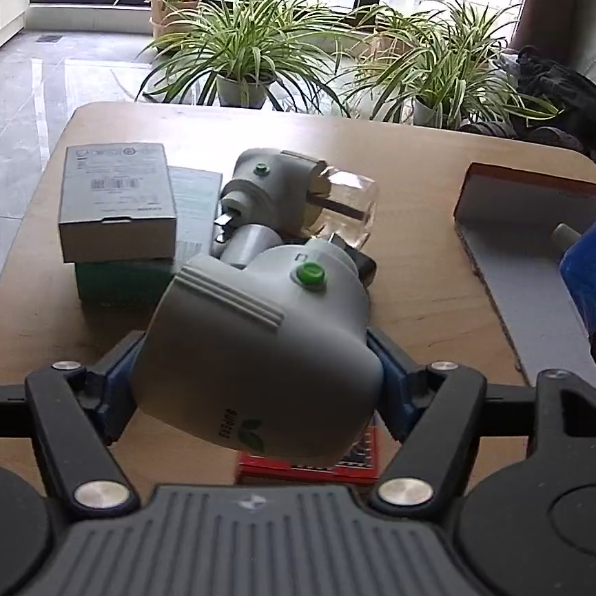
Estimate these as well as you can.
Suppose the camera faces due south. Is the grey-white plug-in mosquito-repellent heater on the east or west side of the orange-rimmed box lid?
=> east
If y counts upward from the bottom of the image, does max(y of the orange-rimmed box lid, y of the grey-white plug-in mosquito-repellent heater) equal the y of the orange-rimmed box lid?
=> yes
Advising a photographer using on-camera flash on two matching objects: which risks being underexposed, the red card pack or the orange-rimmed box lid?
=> the orange-rimmed box lid
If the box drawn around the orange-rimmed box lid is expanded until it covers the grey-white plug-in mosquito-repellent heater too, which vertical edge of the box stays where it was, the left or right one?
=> right
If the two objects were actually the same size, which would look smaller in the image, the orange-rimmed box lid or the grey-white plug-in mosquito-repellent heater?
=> the orange-rimmed box lid
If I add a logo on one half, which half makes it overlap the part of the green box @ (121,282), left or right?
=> left
